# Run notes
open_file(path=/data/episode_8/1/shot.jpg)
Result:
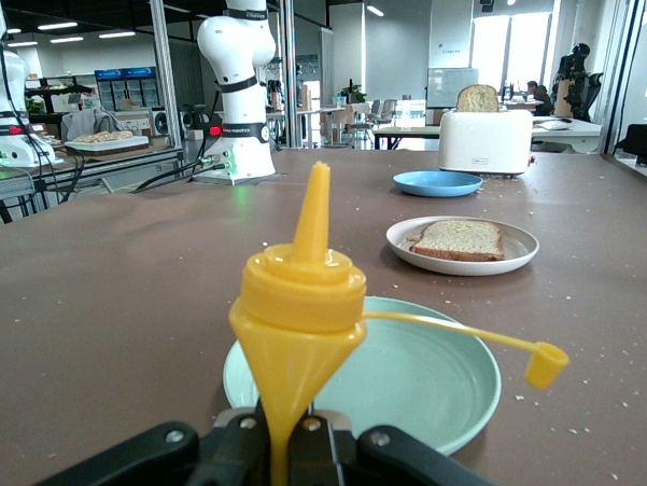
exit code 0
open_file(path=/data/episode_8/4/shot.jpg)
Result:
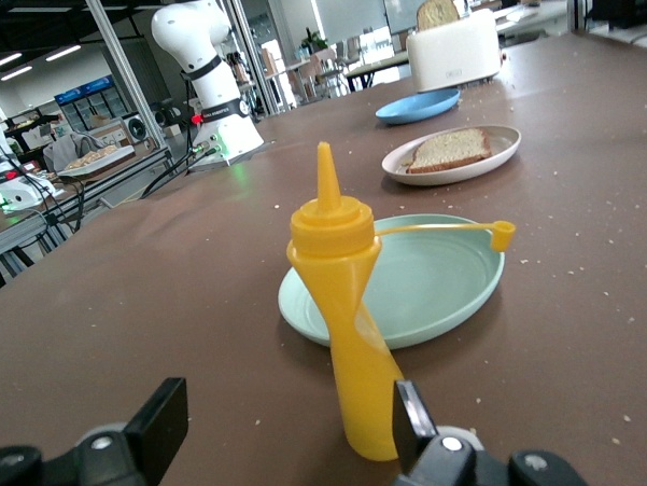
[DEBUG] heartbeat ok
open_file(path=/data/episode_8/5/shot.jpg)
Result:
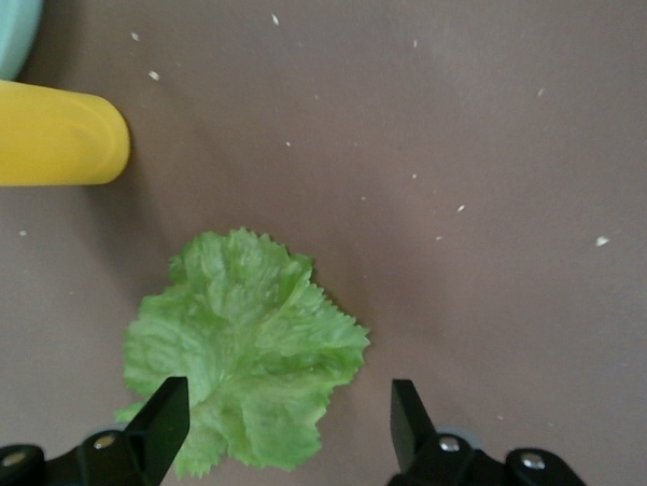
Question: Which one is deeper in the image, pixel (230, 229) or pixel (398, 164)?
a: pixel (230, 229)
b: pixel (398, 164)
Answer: a

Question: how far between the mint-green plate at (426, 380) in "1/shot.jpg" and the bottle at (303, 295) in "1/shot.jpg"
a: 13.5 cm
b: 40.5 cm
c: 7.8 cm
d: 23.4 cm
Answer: d

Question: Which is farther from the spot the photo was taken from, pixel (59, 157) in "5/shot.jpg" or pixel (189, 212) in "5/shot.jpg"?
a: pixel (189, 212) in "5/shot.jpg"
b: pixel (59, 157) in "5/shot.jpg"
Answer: a

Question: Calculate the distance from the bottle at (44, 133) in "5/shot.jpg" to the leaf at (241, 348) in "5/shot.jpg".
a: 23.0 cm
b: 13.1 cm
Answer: b

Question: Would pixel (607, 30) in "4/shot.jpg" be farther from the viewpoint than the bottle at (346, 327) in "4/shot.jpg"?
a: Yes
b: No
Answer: a

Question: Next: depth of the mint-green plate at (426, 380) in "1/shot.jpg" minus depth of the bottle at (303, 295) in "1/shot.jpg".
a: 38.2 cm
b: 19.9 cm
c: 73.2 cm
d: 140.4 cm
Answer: b

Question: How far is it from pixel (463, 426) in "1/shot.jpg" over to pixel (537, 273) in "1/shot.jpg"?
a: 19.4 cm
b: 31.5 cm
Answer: b

